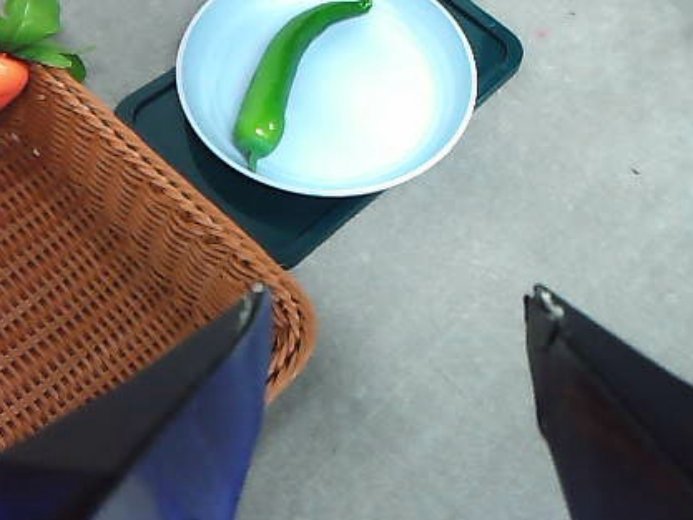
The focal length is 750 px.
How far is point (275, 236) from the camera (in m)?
0.463
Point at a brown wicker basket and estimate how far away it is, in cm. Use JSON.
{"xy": [80, 258], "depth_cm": 43.1}
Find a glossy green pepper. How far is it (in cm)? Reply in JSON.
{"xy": [261, 117], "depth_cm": 47.3}
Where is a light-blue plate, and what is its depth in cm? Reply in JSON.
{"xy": [383, 93], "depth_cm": 53.1}
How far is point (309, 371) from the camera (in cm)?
42.7
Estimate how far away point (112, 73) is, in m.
0.518
